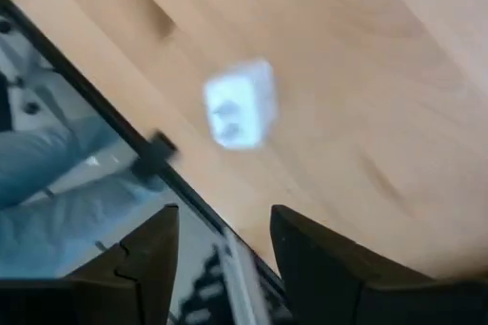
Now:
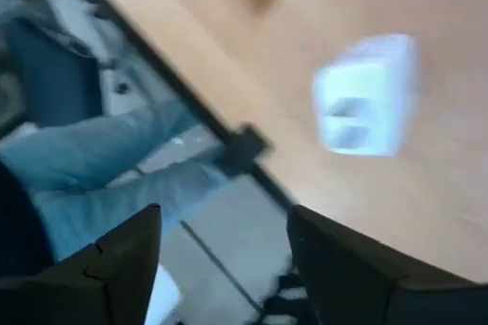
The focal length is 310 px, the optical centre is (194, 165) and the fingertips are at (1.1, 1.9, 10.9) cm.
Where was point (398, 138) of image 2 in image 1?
[265, 133]
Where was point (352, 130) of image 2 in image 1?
[233, 126]
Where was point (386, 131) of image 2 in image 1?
[256, 126]
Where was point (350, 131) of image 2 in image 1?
[232, 126]
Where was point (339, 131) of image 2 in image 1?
[224, 126]
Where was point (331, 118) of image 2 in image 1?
[218, 116]
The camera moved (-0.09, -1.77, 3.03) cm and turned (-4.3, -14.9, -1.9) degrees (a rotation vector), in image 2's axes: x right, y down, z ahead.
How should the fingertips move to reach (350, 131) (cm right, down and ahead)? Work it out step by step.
Match in image 1: (232, 126)
Lens distortion: small
Corrected for the turn = (232, 126) rotated by (4.3, 14.9, 1.9) degrees = (322, 101)
Parallax in y = 101 − 131 = -30 px
Pixels from centre = 101 − 165 = -64 px
Depth = (focal length × move down − pixels from centre × move ahead) / parallax = (310 × (-1.77) − (-64) × 3.03) / (-30) = (-548.7 − (-193.92)) / (-30) = -354.78 / (-30) = 11.8 cm
Right of the camera = (x − centre x) × depth / focal length = (350 − 194) × 11.8 / 310 = 5.9 cm
Down from the camera = (y − centre y) × depth / focal length = (131 − 165) × 11.8 / 310 = -1.3 cm
From the fingertips = (right, down, depth) − fingertips = (5.9, -1.3, 11.8) − (1.1, 1.9, 10.9) = (4.8, -3.2, 0.9) cm
Between the fingers? no
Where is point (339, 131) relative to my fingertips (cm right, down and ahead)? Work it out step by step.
Match in image 1: (224, 126)
Lens distortion: small
Corrected for the turn = (224, 126) rotated by (4.3, 14.9, 1.9) degrees = (312, 101)
Parallax in y = 101 − 131 = -30 px
Pixels from centre = 101 − 165 = -64 px
Depth = (focal length × move down − pixels from centre × move ahead) / parallax = (310 × (-1.77) − (-64) × 3.03) / (-30) = (-548.7 − (-193.92)) / (-30) = -354.78 / (-30) = 11.8 cm
Right of the camera = (x − centre x) × depth / focal length = (339 − 194) × 11.8 / 310 = 5.5 cm
Down from the camera = (y − centre y) × depth / focal length = (131 − 165) × 11.8 / 310 = -1.3 cm
From the fingertips = (right, down, depth) − fingertips = (5.5, -1.3, 11.8) − (1.1, 1.9, 10.9) = (4.4, -3.2, 0.9) cm
Between the fingers? no
